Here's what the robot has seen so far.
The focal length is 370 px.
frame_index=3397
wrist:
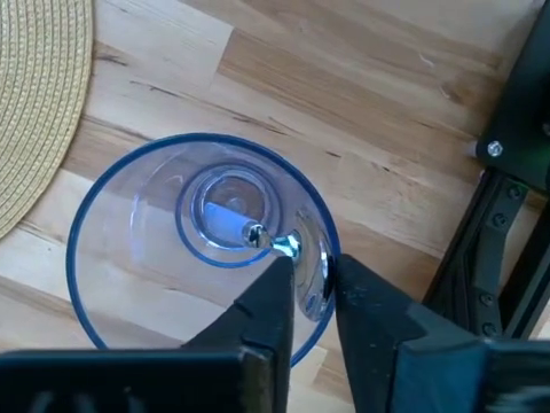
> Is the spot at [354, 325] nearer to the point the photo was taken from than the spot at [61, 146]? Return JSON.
{"answer": true}
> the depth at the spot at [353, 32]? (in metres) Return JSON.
{"answer_m": 0.250}
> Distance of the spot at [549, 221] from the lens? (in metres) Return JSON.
{"answer_m": 0.254}
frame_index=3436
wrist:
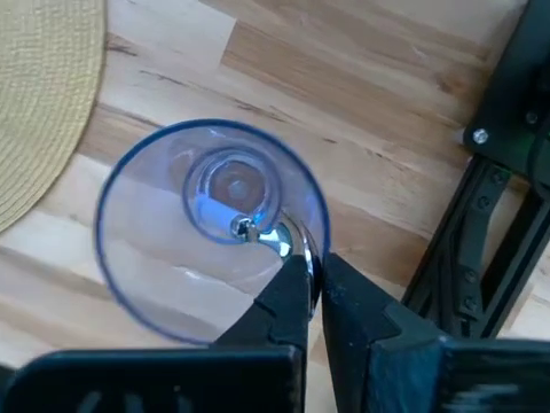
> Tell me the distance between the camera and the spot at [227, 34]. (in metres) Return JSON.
{"answer_m": 0.262}
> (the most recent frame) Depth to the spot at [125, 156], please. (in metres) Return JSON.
{"answer_m": 0.274}
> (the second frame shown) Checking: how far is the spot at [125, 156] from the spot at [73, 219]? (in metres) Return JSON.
{"answer_m": 0.063}
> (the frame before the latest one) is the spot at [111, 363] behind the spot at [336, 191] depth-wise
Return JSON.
{"answer": false}
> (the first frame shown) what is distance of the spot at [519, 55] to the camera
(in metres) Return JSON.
{"answer_m": 0.238}
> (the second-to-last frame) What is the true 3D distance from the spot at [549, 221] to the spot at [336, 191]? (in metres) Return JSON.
{"answer_m": 0.149}
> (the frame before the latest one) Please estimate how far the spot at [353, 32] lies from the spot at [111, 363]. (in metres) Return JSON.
{"answer_m": 0.260}
